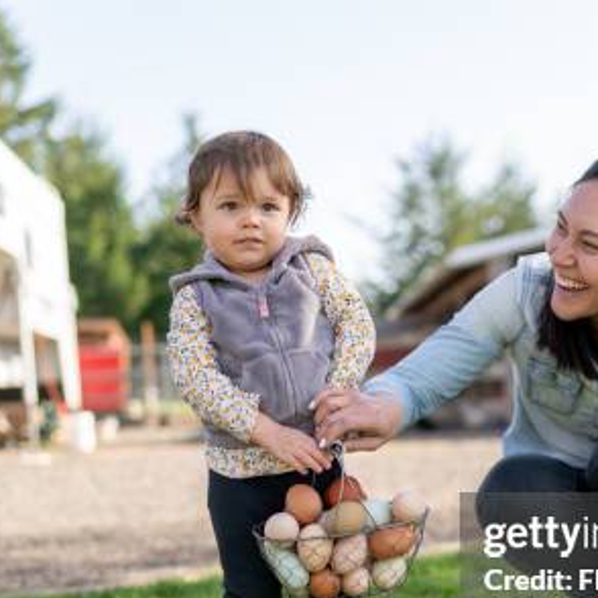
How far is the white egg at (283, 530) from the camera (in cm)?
194.0
